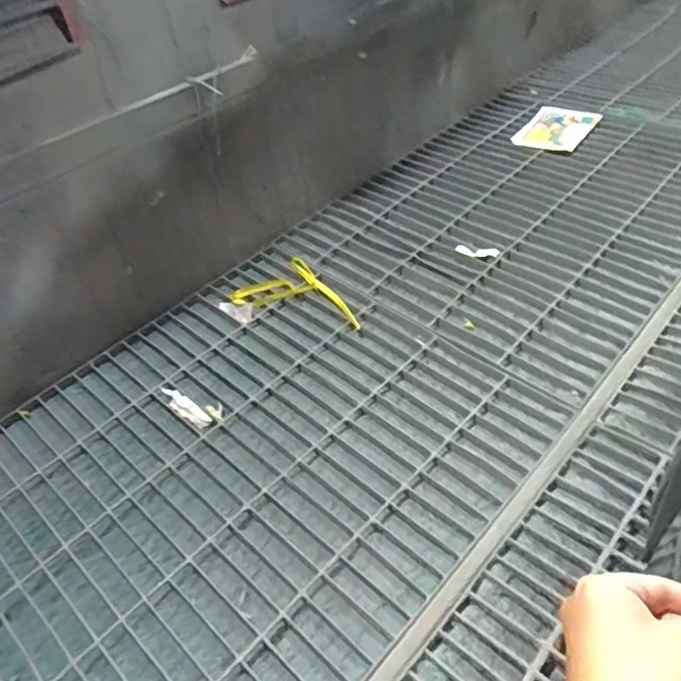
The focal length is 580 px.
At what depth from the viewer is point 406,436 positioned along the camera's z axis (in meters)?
1.167

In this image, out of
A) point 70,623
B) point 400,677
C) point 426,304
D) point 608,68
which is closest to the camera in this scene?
point 400,677

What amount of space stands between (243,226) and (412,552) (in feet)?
2.940

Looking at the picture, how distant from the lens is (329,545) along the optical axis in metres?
1.005

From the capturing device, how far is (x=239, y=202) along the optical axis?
144.6cm

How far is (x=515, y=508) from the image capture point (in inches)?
39.85

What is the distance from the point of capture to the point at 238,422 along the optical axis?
3.949 feet

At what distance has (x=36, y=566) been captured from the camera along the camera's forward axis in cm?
100.9

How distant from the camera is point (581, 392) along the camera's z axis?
1191 mm

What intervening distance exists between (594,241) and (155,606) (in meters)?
1.284

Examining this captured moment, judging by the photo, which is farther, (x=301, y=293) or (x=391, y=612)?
(x=301, y=293)

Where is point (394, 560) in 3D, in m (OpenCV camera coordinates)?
(0.090, 0.366, 0.972)

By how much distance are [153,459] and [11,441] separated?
1.020 feet

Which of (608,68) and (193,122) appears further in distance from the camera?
(608,68)

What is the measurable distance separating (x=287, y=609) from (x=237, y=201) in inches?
37.18

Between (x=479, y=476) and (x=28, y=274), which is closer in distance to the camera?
(x=479, y=476)

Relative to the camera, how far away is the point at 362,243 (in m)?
1.617

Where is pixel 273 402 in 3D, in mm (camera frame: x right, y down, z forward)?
(-142, 131, 1237)

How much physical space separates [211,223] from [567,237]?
903mm

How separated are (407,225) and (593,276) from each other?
0.518 metres

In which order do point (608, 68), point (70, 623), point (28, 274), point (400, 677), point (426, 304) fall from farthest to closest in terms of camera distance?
point (608, 68)
point (426, 304)
point (28, 274)
point (70, 623)
point (400, 677)

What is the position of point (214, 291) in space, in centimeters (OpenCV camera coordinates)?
(-31.4, -12.3, 146.0)

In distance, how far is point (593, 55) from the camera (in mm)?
2275
